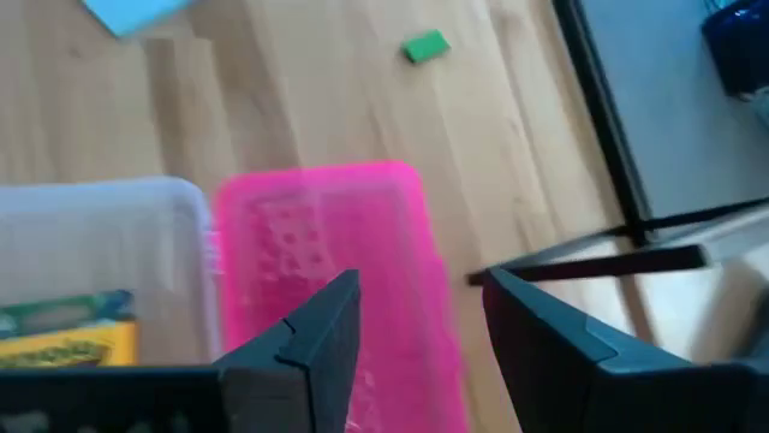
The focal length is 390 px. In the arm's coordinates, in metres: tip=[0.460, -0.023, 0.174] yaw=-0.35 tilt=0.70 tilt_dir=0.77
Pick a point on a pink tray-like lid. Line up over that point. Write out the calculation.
Pink tray-like lid: at (326, 242)
Where the gripper would land: (318, 305)
Gap right in the picture ~ 0.002 m
Gap up in the picture ~ 0.043 m
Picture right, in the arm's axes = (cos(yaw), sin(yaw)) = (cos(-0.35), sin(-0.35)) = (0.939, -0.343)
Picture up, in the arm's axes = (-sin(yaw), cos(yaw)) = (0.343, 0.939)
Move = gap right * picture right + gap up * picture up = 0.002 * (0.939, -0.343) + 0.043 * (0.343, 0.939) = (0.017, 0.040) m
New position = tip + move = (0.460, -0.023) + (0.017, 0.040) = (0.477, 0.017) m
Distance to move = sqrt(0.017**2 + 0.040**2) = 0.043 m
Lined up already (within 0.02 m)? 0.043 >= 0.02, so no
